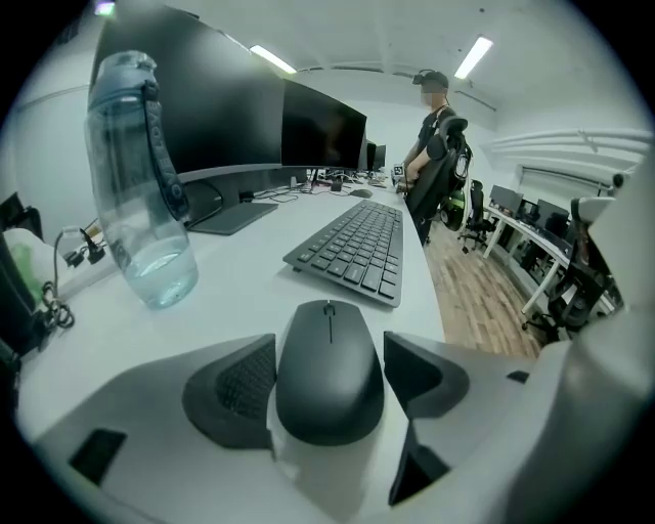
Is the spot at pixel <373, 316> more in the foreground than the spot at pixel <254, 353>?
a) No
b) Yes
a
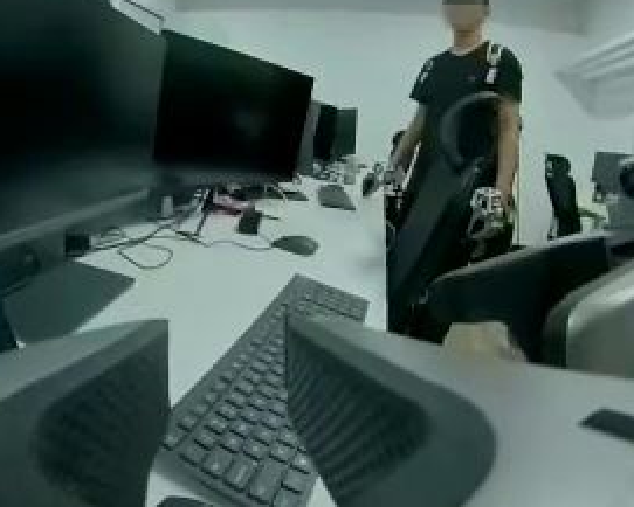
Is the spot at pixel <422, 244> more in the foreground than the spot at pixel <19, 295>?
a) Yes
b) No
b
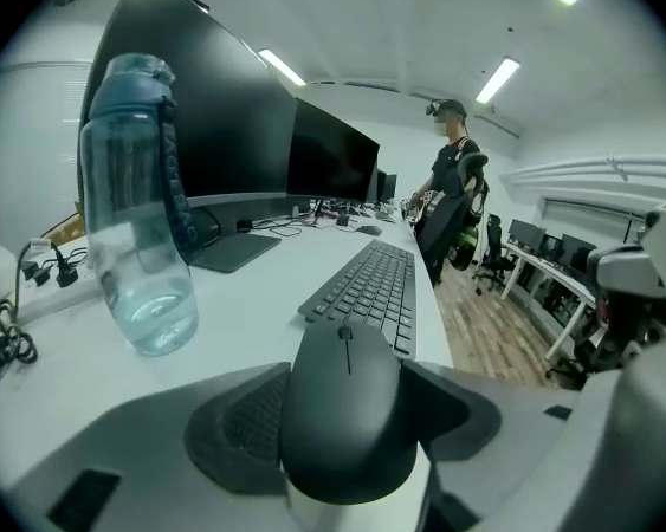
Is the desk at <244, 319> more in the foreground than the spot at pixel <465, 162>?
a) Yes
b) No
a
